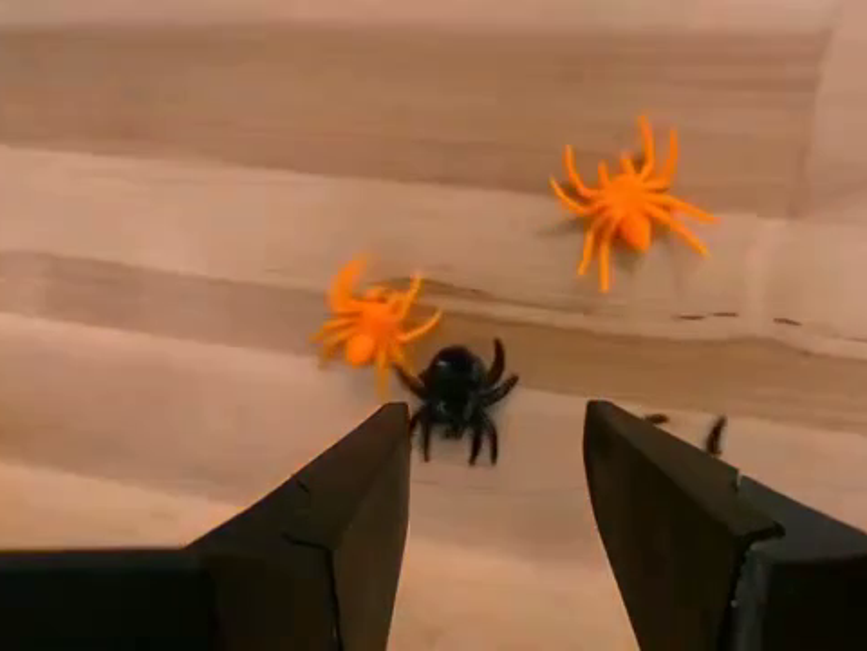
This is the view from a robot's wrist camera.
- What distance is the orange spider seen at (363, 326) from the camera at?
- about 13.5 cm
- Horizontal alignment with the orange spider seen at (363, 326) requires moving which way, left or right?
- left
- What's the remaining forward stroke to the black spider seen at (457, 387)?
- about 2.7 cm
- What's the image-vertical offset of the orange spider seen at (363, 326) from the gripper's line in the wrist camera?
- 0.8 cm up
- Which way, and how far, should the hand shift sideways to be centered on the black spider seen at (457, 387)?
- 0.9 cm left
